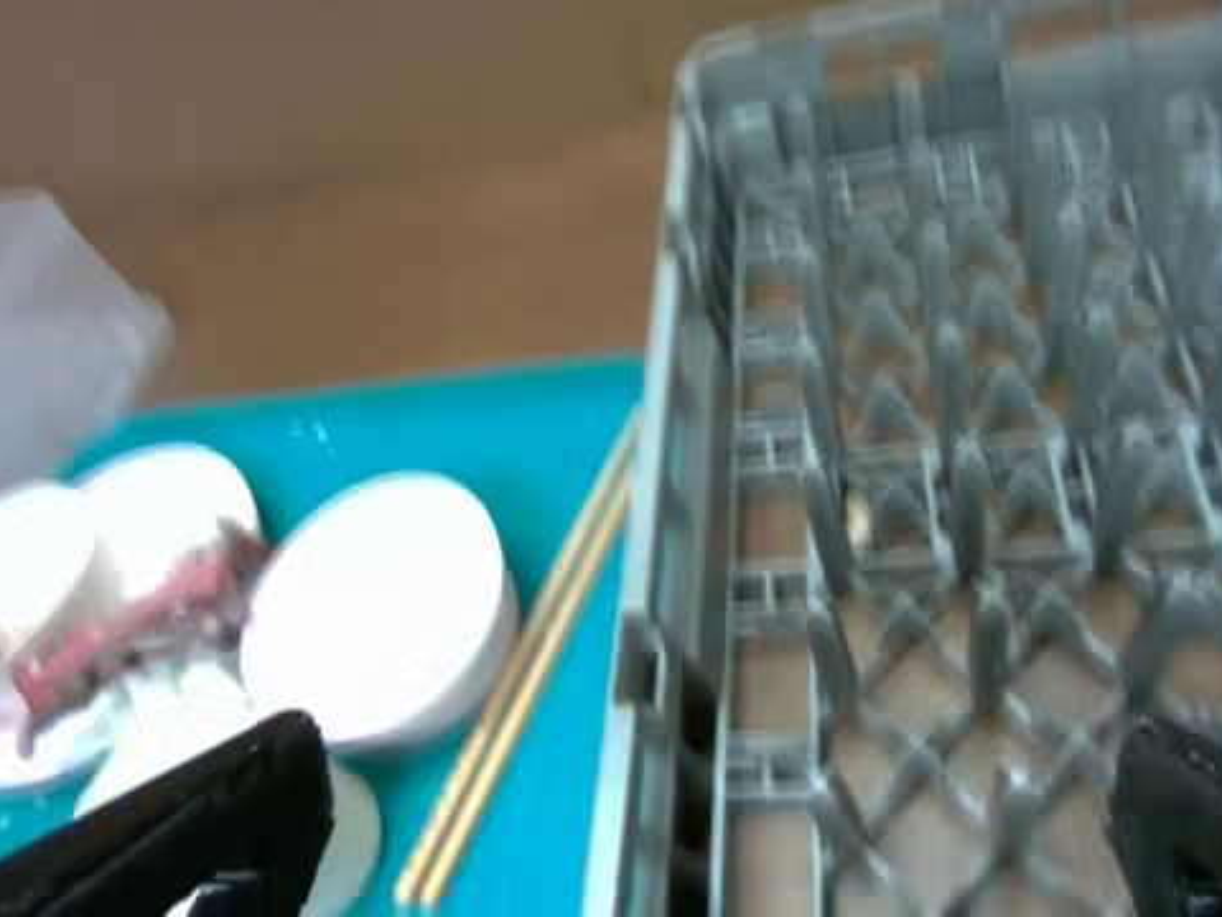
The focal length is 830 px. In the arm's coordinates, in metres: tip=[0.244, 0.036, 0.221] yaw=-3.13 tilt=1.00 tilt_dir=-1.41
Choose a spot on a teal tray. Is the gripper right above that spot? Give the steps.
Teal tray: pixel (512, 429)
Going straight down, the gripper lands at: (864, 901)
Gap right in the picture ≈ -0.173 m
Gap up in the picture ≈ 0.229 m
Picture right, in the arm's axes = (cos(yaw), sin(yaw)) = (cos(-3.13), sin(-3.13)) = (-1.000, -0.012)
Picture up, in the arm's axes = (-sin(yaw), cos(yaw)) = (0.012, -1.000)
Move = gap right * picture right + gap up * picture up = -0.173 * (-1.000, -0.012) + 0.229 * (0.012, -1.000) = (0.176, -0.227) m
Goal = tip + move = (0.244, 0.036) + (0.176, -0.227) = (0.420, -0.191) m
Distance to move = sqrt(0.176^2 + (-0.227)^2) = 0.287 m
Lined up (within 0.02 m)? 0.287 >= 0.02, so no
